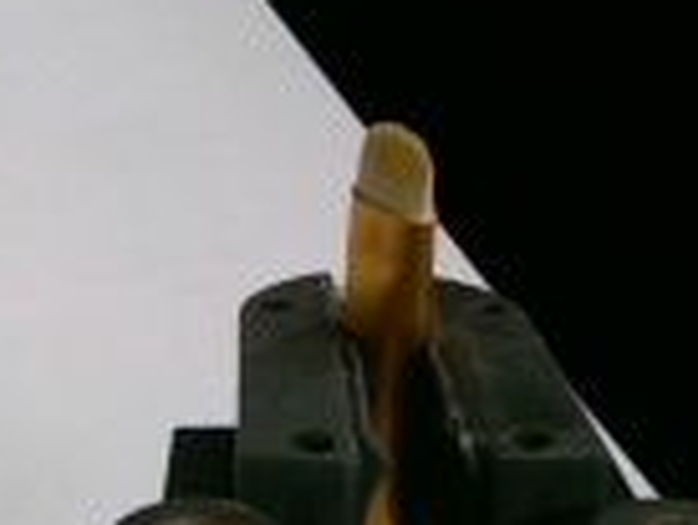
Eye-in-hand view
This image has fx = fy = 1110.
Measured from the camera, the pencil seen at (394, 226) is 10.0 cm away.
The camera is separated from the surface at (287, 79) by 52.7 cm.
In the comparison between the surface at (583, 471) and the surface at (247, 129), the closer to the camera is the surface at (583, 471).
The surface at (298, 374) sits 9.4 cm from the camera.
The z-distance from the camera to the surface at (221, 170) is 41.5 cm.
The depth of the surface at (333, 328) is 10.3 cm.
